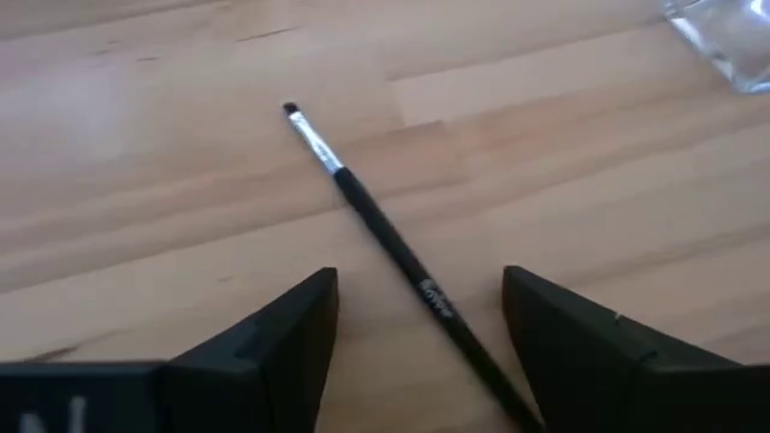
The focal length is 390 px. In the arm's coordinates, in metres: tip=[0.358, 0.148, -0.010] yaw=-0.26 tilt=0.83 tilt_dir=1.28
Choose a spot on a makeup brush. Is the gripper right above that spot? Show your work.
Makeup brush: at (385, 242)
Where the gripper would land: (424, 288)
Gap right in the image ≈ -0.011 m
Gap up in the image ≈ 0.014 m
Image right, in the arm's axes = (cos(yaw), sin(yaw)) = (cos(-0.26), sin(-0.26)) = (0.966, -0.257)
Image up, in the arm's axes = (-sin(yaw), cos(yaw)) = (0.257, 0.966)
Move = gap right × image right + gap up × image up = -0.011 × (0.966, -0.257) + 0.014 × (0.257, 0.966) = (-0.007, 0.016) m
Goal = tip + move = (0.358, 0.148) + (-0.007, 0.016) = (0.351, 0.164) m
Length of the move = √((-0.007)² + 0.016²) = 0.017 m
Lined up (within 0.02 m)? 0.017 < 0.02, so yes
